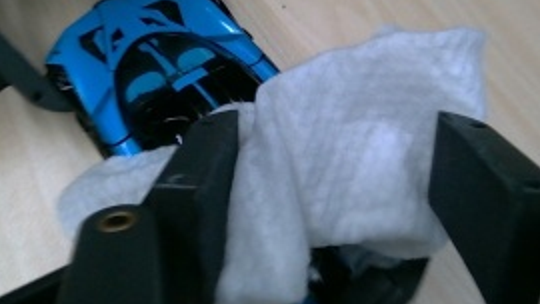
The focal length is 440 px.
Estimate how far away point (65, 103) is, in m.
0.144
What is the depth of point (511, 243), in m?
0.067
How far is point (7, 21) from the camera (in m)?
0.177
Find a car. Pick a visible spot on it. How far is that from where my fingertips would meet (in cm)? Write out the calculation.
Where the fingertips would meet: pixel (327, 137), depth ≈ 11.2 cm
Car: pixel (157, 59), depth ≈ 14.8 cm
Ahead = object depth − fingertip depth = 14.8 − 11.2 = 3.6 cm
Right of the fingertips ≈ -5.5 cm
Down from the fingertips ≈ -2.5 cm
Straight-line distance = √(ahead² + right² + down²) = √(3.6² + (-5.5)² + (-2.5)²) = 7.0 cm
